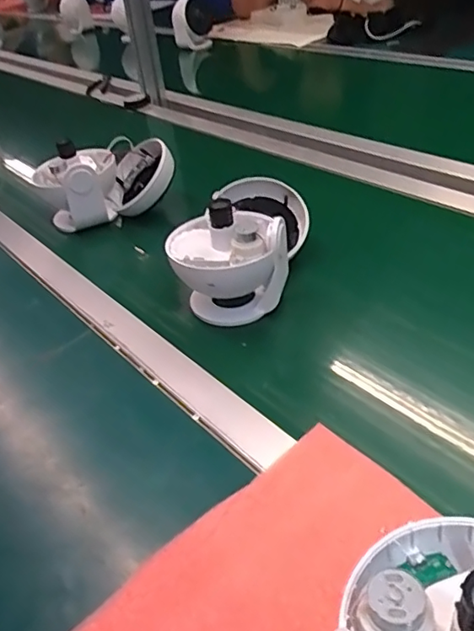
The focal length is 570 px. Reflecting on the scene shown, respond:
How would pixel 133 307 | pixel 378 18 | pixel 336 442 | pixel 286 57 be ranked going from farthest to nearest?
pixel 286 57
pixel 378 18
pixel 133 307
pixel 336 442

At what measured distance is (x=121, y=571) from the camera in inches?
15.50

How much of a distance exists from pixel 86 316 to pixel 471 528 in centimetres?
43.7

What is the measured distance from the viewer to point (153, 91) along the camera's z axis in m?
1.18

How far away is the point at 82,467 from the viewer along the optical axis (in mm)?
455

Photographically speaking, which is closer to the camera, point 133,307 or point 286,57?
point 133,307

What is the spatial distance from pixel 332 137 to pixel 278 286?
0.59 metres

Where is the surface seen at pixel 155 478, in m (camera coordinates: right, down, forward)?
(-0.064, 0.129, 0.448)

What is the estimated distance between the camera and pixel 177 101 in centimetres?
120.9

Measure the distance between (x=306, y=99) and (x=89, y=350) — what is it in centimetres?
164.0

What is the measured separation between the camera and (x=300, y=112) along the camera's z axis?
1.97 m

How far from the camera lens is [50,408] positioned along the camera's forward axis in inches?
19.89

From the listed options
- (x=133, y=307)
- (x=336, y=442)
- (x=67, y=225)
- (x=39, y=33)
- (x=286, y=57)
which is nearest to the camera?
(x=336, y=442)

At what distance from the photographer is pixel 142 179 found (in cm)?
80.7

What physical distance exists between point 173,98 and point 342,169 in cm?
53.9

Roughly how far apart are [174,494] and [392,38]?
128.4 centimetres

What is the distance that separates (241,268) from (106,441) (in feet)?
0.66

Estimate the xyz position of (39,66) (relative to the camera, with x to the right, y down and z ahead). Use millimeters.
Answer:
(-538, -679, 1546)

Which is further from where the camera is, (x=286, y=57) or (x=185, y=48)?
(x=286, y=57)

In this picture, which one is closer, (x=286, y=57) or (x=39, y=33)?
(x=286, y=57)

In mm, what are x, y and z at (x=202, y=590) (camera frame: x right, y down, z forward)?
(-21, 170, 353)

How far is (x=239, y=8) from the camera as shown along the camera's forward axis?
5.629ft

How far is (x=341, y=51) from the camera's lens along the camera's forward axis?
54.86 inches
